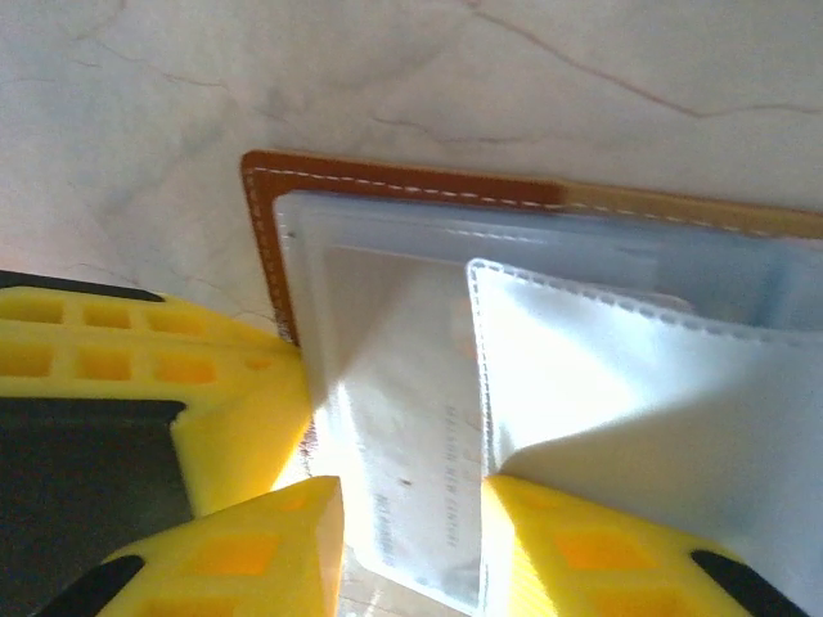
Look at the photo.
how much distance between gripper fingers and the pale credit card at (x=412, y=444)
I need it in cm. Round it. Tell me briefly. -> From the fingertips, the distance to the pale credit card at (x=412, y=444) comes to 1 cm.
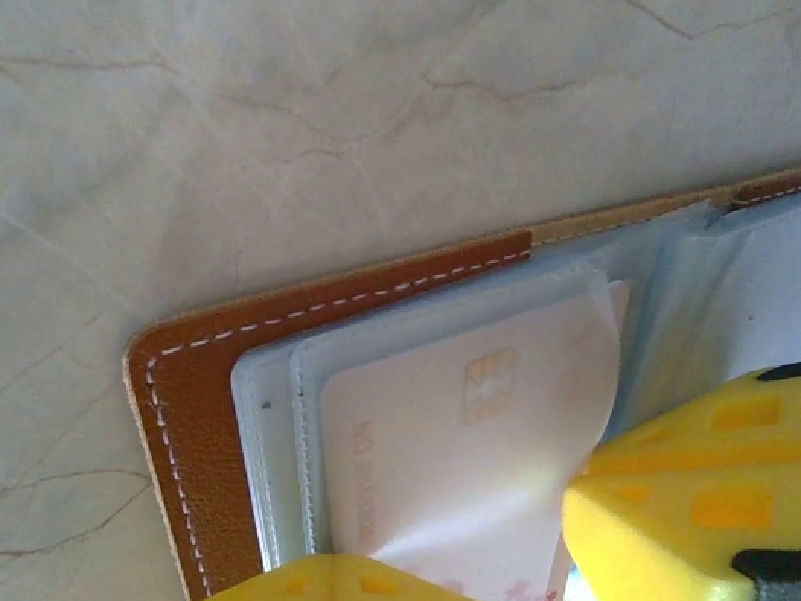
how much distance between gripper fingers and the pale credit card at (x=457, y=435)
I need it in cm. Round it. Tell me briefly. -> From the fingertips, the distance to the pale credit card at (x=457, y=435) comes to 3 cm.
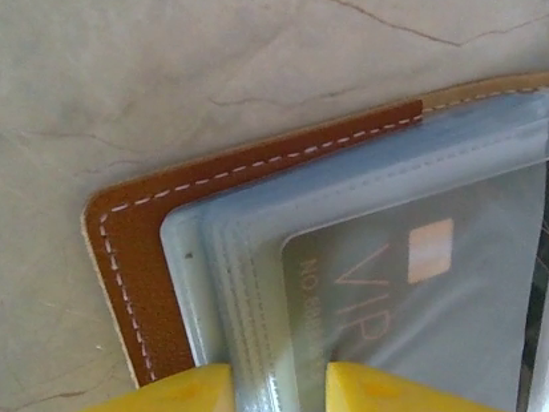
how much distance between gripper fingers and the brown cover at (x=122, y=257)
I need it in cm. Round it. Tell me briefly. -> From the fingertips, the distance to the brown cover at (x=122, y=257) comes to 4 cm.
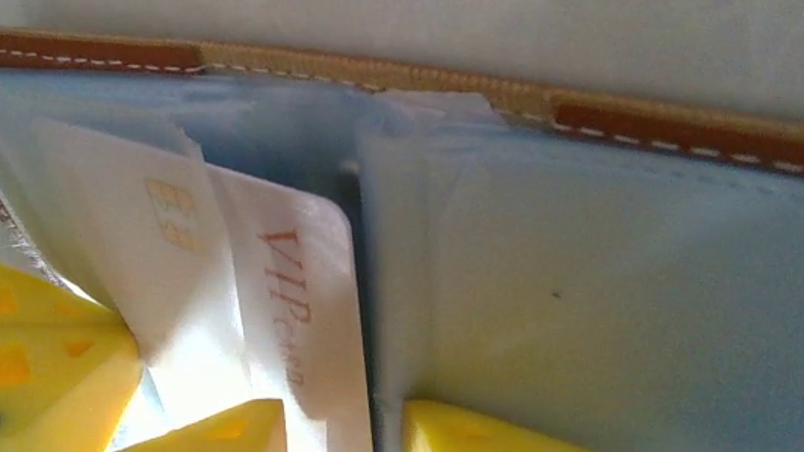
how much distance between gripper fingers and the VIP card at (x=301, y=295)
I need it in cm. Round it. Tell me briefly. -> From the fingertips, the distance to the VIP card at (x=301, y=295) comes to 3 cm.
